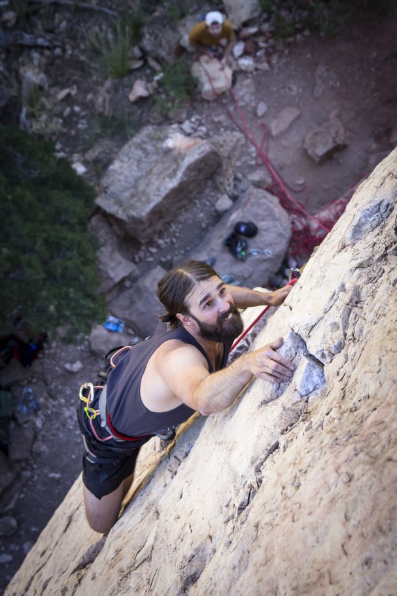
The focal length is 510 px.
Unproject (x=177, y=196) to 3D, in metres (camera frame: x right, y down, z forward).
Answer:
(-0.24, -1.17, 5.85)

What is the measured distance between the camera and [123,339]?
559cm

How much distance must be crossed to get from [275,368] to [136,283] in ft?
13.5

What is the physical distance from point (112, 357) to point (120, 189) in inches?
138

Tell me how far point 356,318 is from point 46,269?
10.5 feet

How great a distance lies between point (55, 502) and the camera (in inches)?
199

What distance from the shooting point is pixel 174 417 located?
2.34m

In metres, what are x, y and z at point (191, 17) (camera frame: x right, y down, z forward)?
(-0.09, -3.70, 6.66)

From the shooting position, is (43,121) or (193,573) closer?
(193,573)

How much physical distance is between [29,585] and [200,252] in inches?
139

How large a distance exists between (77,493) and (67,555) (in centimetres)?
47

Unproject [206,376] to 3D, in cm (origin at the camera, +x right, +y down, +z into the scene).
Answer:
(3, 31, 202)

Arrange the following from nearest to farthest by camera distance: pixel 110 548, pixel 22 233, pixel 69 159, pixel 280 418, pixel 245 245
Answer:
pixel 280 418 → pixel 110 548 → pixel 22 233 → pixel 245 245 → pixel 69 159

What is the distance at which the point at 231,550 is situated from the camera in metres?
1.62

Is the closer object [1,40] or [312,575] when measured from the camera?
[312,575]

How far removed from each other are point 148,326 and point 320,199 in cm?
257

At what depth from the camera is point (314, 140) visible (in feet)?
19.9

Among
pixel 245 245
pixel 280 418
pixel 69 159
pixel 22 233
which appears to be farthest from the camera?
pixel 69 159

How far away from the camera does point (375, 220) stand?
2.00m

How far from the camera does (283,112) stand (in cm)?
633

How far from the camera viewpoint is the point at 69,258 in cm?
444

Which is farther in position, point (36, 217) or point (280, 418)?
point (36, 217)

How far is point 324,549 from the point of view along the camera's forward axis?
1.26 meters
